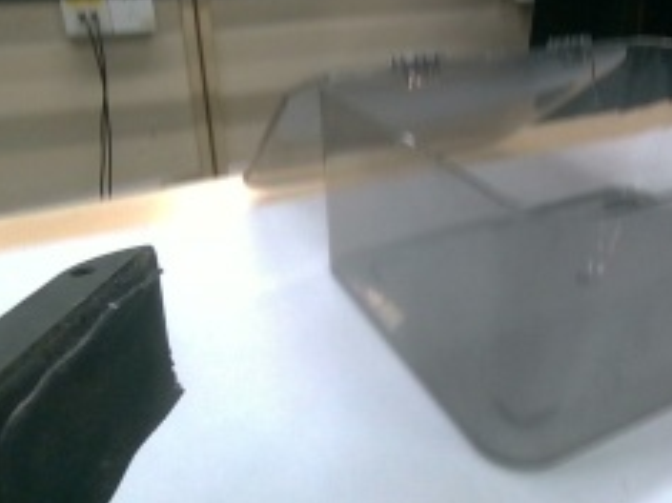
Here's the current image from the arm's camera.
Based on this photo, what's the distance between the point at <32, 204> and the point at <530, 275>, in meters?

Approximately 1.415m

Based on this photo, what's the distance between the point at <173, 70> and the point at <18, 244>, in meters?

Approximately 1.076m

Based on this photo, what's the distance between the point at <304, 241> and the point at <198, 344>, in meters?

Approximately 0.095m

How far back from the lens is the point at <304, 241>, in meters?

Approximately 0.347m

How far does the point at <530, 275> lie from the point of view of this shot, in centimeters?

Approximately 17.3cm

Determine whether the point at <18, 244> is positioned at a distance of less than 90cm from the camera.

Yes

